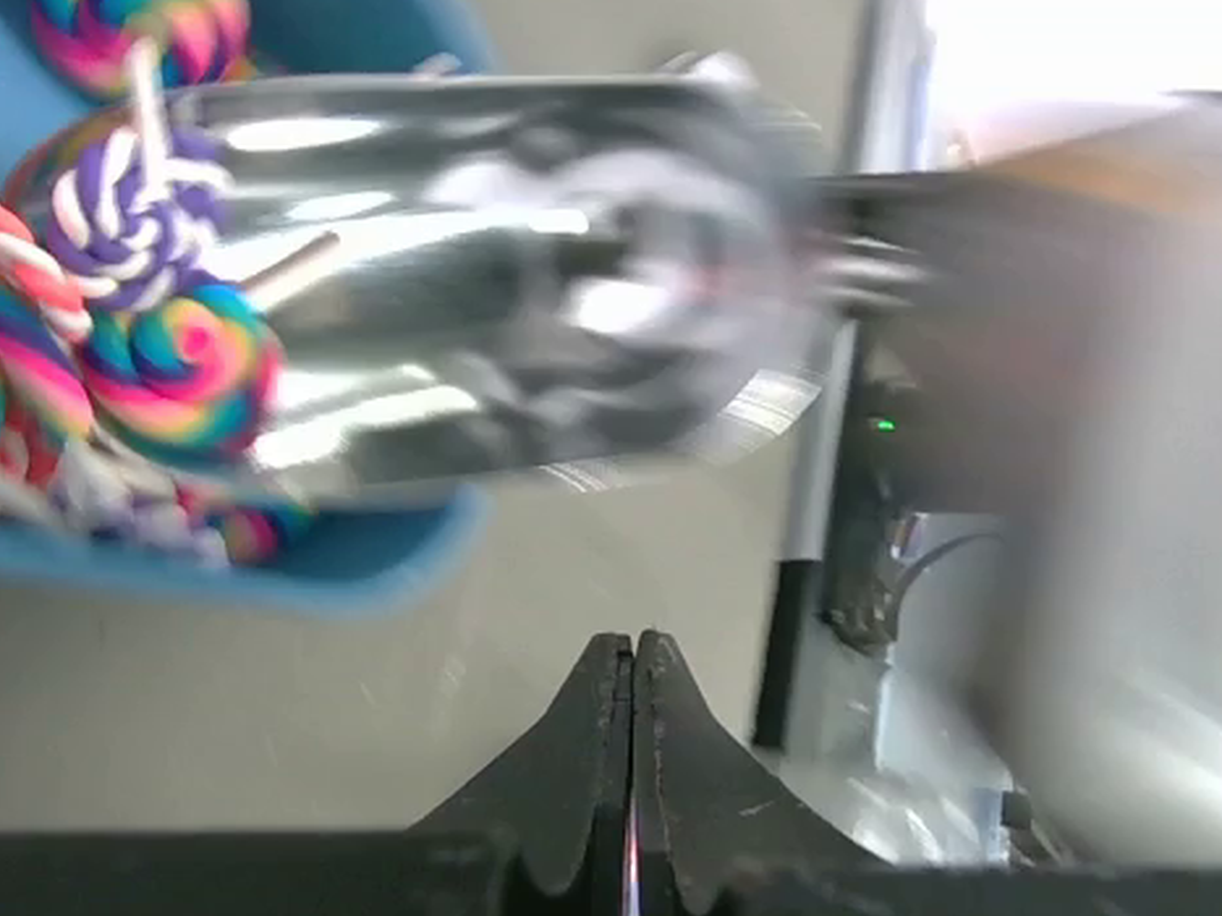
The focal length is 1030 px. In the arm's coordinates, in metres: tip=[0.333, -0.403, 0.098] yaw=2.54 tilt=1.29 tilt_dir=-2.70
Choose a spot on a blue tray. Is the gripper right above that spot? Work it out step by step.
Blue tray: at (388, 9)
Going straight down, the gripper lands at: (269, 654)
Gap right in the image ≈ -0.011 m (measured parallel to the ground, though from here the point appears right of the landing spot)
Gap up in the image ≈ 0.109 m
Image right, in the arm's axes = (cos(yaw), sin(yaw)) = (cos(2.54), sin(2.54)) = (-0.824, 0.566)
Image up, in the arm's axes = (-sin(yaw), cos(yaw)) = (-0.566, -0.824)
Move = gap right · image right + gap up · image up = -0.011 · (-0.824, 0.566) + 0.109 · (-0.566, -0.824) = (-0.053, -0.096) m
Goal = tip + move = (0.333, -0.403) + (-0.053, -0.096) = (0.280, -0.499) m
Distance to move = √((-0.053)² + (-0.096)²) = 0.110 m
Lined up (within 0.02 m)? 0.110 ≥ 0.02, so no
